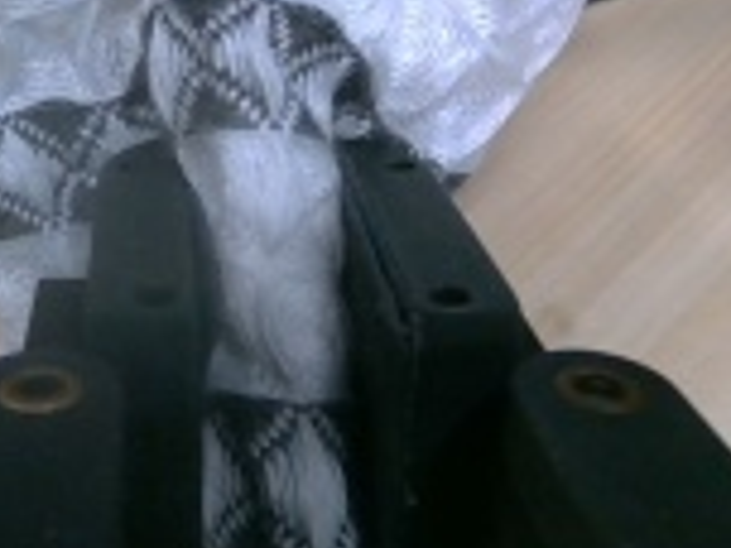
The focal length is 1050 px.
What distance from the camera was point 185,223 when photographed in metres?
0.078

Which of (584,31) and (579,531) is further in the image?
(584,31)

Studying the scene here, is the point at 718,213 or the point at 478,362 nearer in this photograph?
the point at 478,362

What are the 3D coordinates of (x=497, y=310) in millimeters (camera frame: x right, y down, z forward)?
(8, 2, 75)

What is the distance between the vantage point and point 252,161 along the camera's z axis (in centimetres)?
7.9

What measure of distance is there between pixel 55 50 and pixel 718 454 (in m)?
0.054

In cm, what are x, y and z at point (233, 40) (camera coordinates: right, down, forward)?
(-1.0, -1.7, 7.7)

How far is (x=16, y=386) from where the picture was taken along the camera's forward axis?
0.214ft

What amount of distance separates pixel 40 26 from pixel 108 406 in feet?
0.103

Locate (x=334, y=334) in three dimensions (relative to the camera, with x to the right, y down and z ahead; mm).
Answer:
(-3, 5, 84)

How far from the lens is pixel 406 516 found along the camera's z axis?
0.258 ft

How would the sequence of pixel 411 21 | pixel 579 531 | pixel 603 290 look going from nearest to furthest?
pixel 579 531, pixel 411 21, pixel 603 290

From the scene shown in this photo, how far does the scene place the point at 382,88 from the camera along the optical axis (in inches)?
3.43

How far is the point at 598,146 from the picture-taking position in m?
0.172

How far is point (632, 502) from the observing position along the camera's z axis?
0.209 ft

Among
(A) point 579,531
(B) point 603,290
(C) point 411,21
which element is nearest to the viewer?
(A) point 579,531

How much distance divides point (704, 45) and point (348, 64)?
0.391ft

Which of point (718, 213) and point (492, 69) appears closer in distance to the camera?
point (492, 69)

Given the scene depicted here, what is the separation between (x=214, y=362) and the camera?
84mm

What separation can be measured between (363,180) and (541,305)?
8.1 centimetres

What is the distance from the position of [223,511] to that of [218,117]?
0.102 ft

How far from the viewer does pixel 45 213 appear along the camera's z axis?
0.279ft
